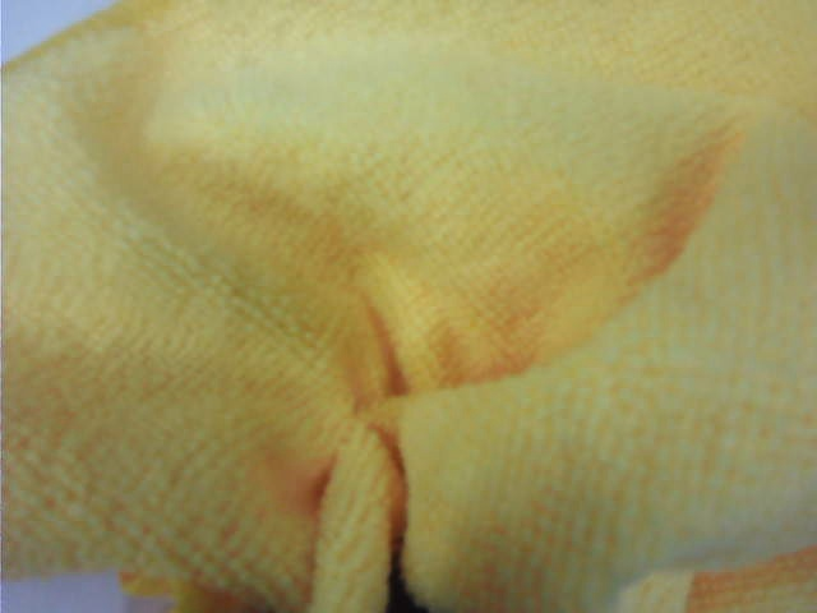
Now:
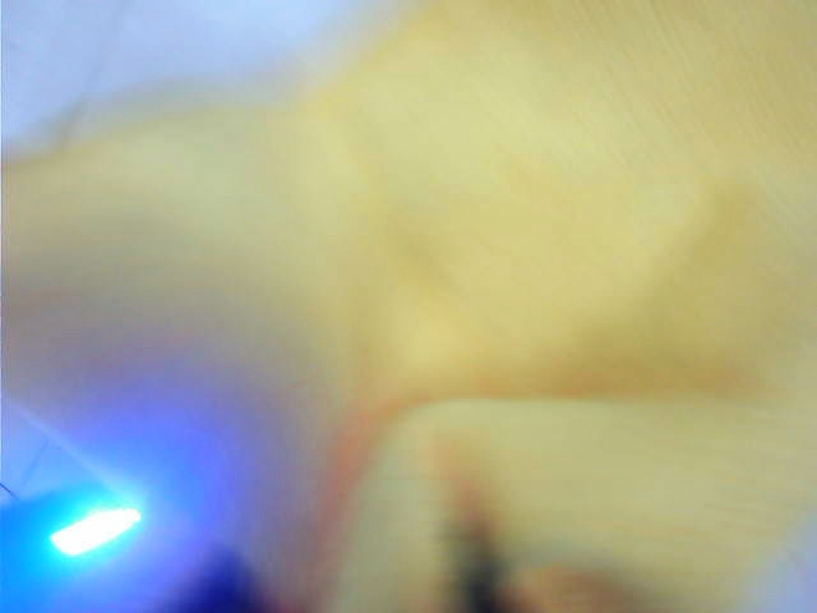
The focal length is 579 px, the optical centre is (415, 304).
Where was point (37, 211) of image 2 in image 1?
out of view
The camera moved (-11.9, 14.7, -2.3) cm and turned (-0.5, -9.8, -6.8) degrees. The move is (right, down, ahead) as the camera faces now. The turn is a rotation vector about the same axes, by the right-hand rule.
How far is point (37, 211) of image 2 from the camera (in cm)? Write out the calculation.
In image 1: out of view, so can't triangulate
Depth ~ 16.8 cm
